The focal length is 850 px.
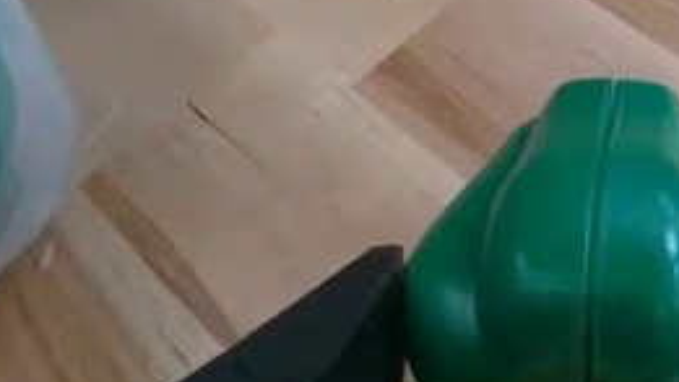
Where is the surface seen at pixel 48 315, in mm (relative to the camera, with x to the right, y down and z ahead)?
(-46, 20, 153)

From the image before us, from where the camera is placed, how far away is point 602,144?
0.306 ft

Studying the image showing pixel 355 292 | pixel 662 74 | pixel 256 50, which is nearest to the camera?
pixel 355 292

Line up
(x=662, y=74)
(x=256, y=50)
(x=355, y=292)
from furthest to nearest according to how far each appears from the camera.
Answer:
(x=256, y=50)
(x=662, y=74)
(x=355, y=292)

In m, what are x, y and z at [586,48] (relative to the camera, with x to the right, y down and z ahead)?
(0.046, -0.027, 0.151)

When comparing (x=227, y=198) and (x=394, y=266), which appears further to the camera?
(x=227, y=198)

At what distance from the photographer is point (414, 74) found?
0.158 meters

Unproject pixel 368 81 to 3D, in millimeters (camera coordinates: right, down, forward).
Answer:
(6, -21, 160)

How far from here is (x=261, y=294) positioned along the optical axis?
0.144m

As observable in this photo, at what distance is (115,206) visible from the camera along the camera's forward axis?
160 mm

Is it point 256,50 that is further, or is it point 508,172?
point 256,50

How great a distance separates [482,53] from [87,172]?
0.075 metres

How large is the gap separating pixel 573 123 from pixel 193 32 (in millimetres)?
99

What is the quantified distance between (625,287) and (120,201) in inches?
4.08

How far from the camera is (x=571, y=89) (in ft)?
0.354

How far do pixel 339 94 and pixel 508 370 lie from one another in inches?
3.30

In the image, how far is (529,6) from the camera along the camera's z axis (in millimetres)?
159

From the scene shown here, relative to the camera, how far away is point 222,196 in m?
0.155

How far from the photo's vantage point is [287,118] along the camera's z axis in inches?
6.32

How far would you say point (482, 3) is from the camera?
6.39 inches

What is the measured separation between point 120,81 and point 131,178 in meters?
0.023

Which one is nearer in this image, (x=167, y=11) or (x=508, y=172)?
(x=508, y=172)
